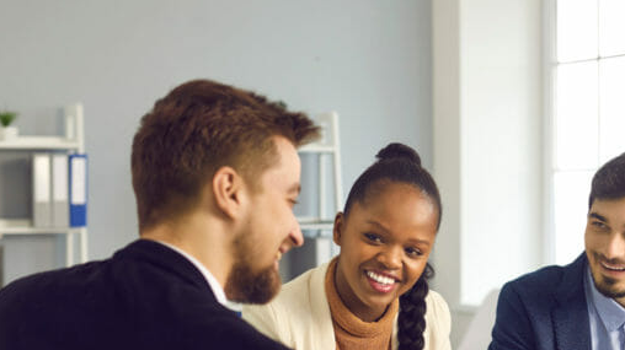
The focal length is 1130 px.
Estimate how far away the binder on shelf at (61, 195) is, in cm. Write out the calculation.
Edge pixels: (59, 153), (60, 228)
True size ≈ 32.0 cm
Apparent size = √((60 − 59)² + (228 − 153)²) = 75 px
Distance = focal length × true size / apparent size = 1130 × 32.0 / 75 = 482.1 cm
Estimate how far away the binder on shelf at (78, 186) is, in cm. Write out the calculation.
Edge pixels: (78, 153), (78, 228)
True size ≈ 32.1 cm
Apparent size = 228 − 153 = 75 px
Distance = focal length × true size / apparent size = 1130 × 32.1 / 75 = 483.6 cm
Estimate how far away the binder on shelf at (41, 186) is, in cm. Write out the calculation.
Edge pixels: (41, 153), (41, 228)
True size ≈ 31.7 cm
Apparent size = 228 − 153 = 75 px
Distance = focal length × true size / apparent size = 1130 × 31.7 / 75 = 477.6 cm
